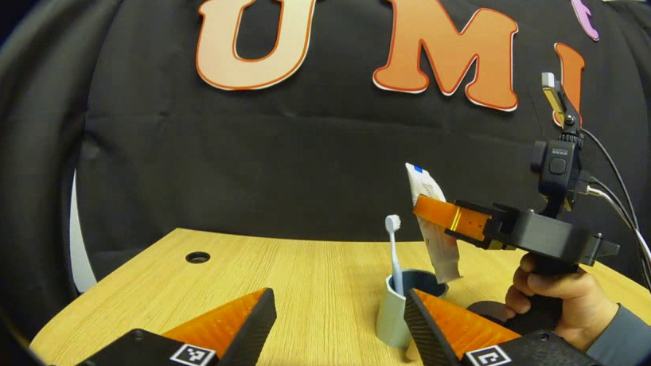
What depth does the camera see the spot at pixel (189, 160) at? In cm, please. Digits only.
58.3
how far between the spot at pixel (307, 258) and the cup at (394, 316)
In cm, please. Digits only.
30.6
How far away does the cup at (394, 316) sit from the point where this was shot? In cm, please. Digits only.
27.7
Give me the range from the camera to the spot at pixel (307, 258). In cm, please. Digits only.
55.5
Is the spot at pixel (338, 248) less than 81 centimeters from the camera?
yes
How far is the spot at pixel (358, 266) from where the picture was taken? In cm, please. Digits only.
52.2
